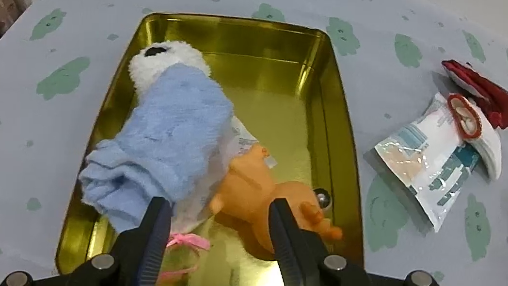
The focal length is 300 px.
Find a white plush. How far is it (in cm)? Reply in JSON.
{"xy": [144, 67], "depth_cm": 23.0}
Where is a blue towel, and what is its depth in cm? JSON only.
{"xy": [163, 148], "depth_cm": 16.4}
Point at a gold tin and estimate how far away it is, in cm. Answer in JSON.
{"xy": [278, 73], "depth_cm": 29.5}
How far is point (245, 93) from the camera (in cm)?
28.1
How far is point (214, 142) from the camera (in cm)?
19.6
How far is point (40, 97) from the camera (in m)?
0.274
